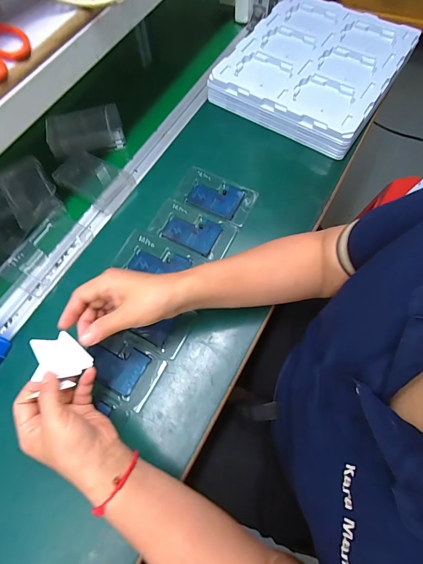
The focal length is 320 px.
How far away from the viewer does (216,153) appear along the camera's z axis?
57.1 cm

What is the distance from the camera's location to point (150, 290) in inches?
13.13

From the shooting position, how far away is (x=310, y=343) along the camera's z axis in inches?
13.60

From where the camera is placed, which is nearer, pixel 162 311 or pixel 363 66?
pixel 162 311

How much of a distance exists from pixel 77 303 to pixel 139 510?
8.39 inches

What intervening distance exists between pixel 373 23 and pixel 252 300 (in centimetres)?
63.3

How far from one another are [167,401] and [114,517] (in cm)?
13.6

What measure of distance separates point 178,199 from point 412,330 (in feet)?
1.298

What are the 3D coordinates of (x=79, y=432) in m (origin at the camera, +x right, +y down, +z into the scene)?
(-0.127, 0.143, 0.301)

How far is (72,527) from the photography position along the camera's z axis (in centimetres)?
36.8

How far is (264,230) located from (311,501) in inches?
13.98

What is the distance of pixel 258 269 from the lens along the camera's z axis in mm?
380

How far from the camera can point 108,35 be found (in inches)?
15.51

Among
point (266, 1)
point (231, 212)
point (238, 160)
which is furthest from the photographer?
point (266, 1)

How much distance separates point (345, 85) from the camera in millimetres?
559

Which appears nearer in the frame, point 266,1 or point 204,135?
point 204,135

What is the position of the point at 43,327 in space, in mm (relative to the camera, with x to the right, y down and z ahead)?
(-243, 65, 452)

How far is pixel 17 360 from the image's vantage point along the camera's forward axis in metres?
0.432

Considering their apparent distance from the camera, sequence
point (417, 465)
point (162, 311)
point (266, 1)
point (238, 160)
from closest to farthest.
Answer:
point (417, 465), point (162, 311), point (238, 160), point (266, 1)

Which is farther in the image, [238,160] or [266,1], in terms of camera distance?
[266,1]

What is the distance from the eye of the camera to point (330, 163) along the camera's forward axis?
0.567 m

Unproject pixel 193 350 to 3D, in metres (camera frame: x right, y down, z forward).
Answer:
(-0.025, 0.093, 0.434)

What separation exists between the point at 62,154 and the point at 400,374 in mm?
582
